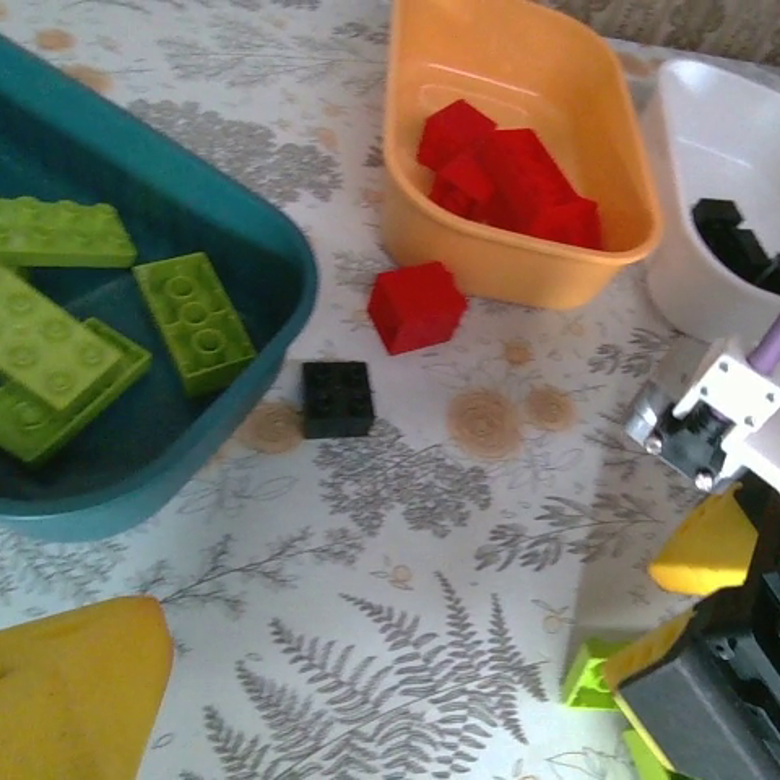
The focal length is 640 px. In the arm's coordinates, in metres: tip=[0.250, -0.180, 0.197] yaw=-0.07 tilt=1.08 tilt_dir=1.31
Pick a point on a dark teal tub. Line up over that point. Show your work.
Dark teal tub: at (26, 130)
Where the gripper would land: (323, 742)
Error right in the image ≈ -0.176 m
Error up in the image ≈ 0.252 m
Image right, in the arm's axes = (cos(yaw), sin(yaw)) = (cos(-0.07), sin(-0.07)) = (0.998, -0.070)
Image up, in the arm's axes = (-sin(yaw), cos(yaw)) = (0.070, 0.998)
Move = error right * image right + error up * image up = -0.176 * (0.998, -0.070) + 0.252 * (0.070, 0.998) = (-0.158, 0.264) m
New position = tip + move = (0.250, -0.180) + (-0.158, 0.264) = (0.092, 0.084) m
Distance to move = sqrt((-0.158)^2 + 0.264^2) = 0.308 m
Already lined up (within 0.02 m)? 0.308 >= 0.02, so no
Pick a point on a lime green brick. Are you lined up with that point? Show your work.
Lime green brick: at (199, 324)
Where the gripper would land: (323, 742)
Error right in the image ≈ -0.077 m
Error up in the image ≈ 0.160 m
Image right, in the arm's axes = (cos(yaw), sin(yaw)) = (cos(-0.07), sin(-0.07)) = (0.998, -0.070)
Image up, in the arm's axes = (-sin(yaw), cos(yaw)) = (0.070, 0.998)
Move = error right * image right + error up * image up = -0.077 * (0.998, -0.070) + 0.160 * (0.070, 0.998) = (-0.066, 0.165) m
New position = tip + move = (0.250, -0.180) + (-0.066, 0.165) = (0.184, -0.015) m
Distance to move = sqrt((-0.066)^2 + 0.165^2) = 0.178 m
Lined up (within 0.02 m)? 0.178 >= 0.02, so no
